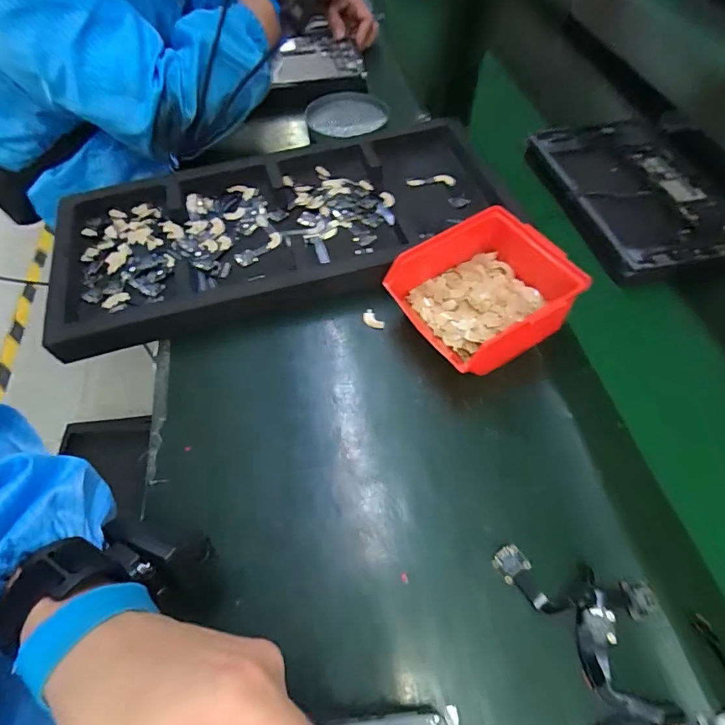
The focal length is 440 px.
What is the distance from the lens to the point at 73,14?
0.444 meters

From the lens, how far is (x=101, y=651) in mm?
192

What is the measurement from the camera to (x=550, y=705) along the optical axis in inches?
10.58

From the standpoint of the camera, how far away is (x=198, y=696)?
0.167 m

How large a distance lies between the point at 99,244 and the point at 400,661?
0.485 metres

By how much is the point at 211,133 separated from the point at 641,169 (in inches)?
20.38

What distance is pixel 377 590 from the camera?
309 millimetres

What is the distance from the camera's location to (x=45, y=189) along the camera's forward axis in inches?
25.20

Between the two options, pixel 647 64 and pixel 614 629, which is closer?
pixel 614 629

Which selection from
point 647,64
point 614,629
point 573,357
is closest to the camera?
point 614,629

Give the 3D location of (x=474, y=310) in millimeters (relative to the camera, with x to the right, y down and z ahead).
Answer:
(103, -47, 404)

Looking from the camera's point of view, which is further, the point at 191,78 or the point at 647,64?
the point at 647,64

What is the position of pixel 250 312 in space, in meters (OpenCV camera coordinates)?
(-0.107, -0.048, 0.425)

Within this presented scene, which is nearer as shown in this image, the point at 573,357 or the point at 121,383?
the point at 573,357

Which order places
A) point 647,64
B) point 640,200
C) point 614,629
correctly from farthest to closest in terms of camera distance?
point 647,64, point 640,200, point 614,629

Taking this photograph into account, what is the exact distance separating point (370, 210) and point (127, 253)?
10.44 inches

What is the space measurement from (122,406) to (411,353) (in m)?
0.961

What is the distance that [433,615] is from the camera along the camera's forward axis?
301mm

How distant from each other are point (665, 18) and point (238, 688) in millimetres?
1432

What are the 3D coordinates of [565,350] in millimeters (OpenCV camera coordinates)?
(183, -11, 397)

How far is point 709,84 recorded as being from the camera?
1.092 metres

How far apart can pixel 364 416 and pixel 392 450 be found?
3.8cm

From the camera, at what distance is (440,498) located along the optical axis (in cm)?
33.5
